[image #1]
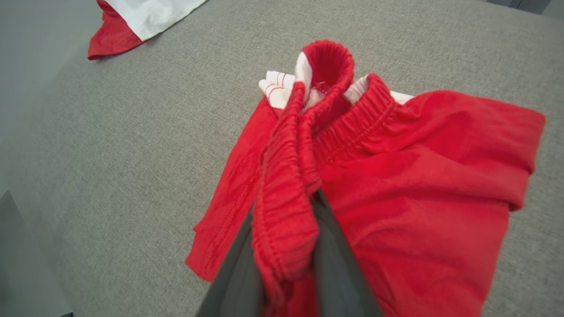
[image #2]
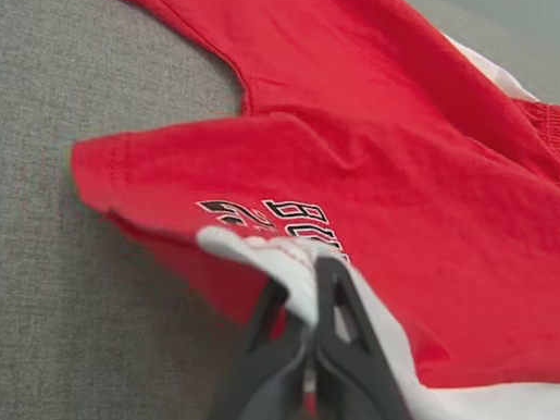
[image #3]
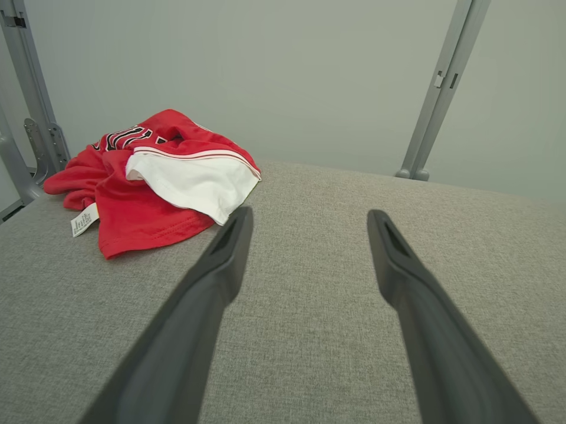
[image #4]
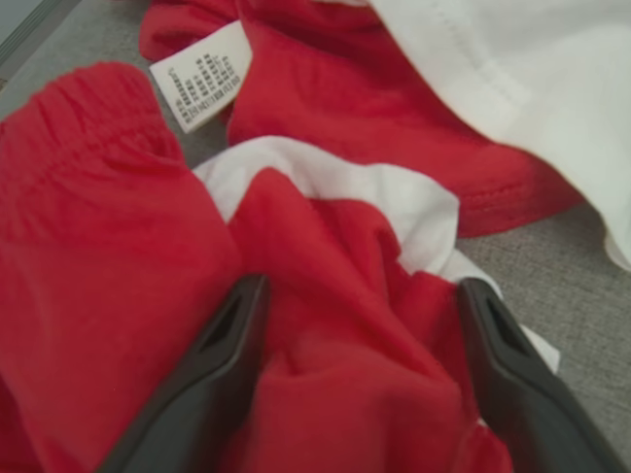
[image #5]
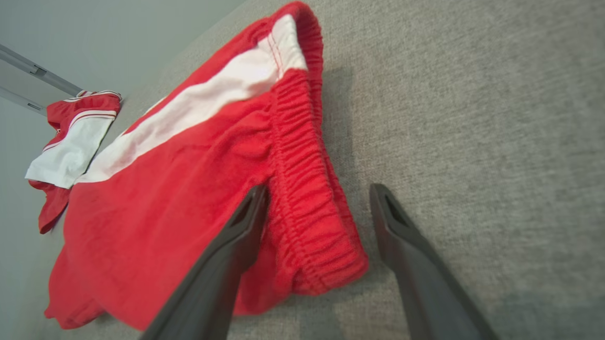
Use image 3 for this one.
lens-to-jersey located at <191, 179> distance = 11 in
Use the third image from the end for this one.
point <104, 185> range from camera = 11 in
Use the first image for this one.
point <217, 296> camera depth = 2 in
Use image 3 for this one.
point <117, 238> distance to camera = 9 in
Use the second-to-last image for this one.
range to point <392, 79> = 5 in
